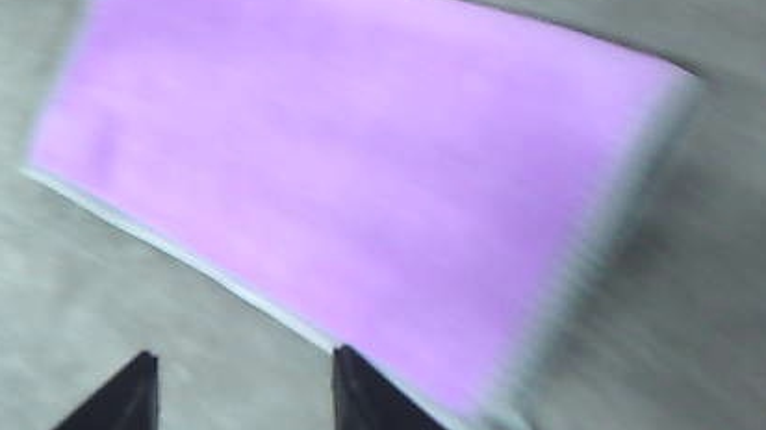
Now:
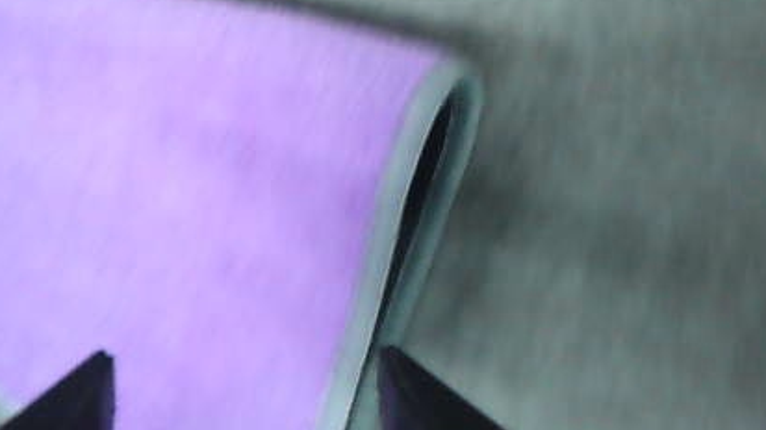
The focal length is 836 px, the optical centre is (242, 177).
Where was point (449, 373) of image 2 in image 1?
[631, 297]
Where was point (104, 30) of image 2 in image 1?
[381, 19]
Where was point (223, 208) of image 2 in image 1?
[464, 158]
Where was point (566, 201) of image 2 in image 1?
[742, 186]
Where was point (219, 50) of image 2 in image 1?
[484, 45]
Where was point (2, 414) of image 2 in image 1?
[219, 299]
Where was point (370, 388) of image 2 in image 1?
[567, 299]
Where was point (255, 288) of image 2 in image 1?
[484, 217]
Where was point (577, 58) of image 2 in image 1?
[763, 92]
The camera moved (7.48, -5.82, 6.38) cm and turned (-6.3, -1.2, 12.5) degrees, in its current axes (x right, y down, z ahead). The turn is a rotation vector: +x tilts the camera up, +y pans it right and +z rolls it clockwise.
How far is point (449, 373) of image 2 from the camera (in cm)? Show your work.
Match in image 1: (631, 297)
Lens distortion: small
With the camera's turn undone = (631, 297) rotated by (6.3, 1.2, -12.5) degrees = (658, 117)
Shift in y = 117 - 373 = -256 px
Pixels from centre = 117 - 177 = -60 px
Depth = (focal length × move down - pixels from centre × move ahead) / shift = (836 × (-5.82) - (-60) × 6.38) / (-256) = (-4865.52 - (-382.8)) / (-256) = -4482.72 / (-256) = 17.5 cm
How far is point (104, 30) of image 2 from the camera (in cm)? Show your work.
Match in image 1: (381, 19)
Lens distortion: small
With the camera's turn undone = (381, 19) rotated by (6.3, 1.2, -12.5) degrees = (354, -108)
Shift in x = 354 - 104 = 250 px
Pixels from centre = 354 - 242 = 112 px
Depth = (focal length × move right - pixels from centre × move ahead) / shift = (836 × 7.48 - 112 × 6.38) / 250 = (6253.28 - 714.56) / 250 = 5538.72 / 250 = 22.2 cm
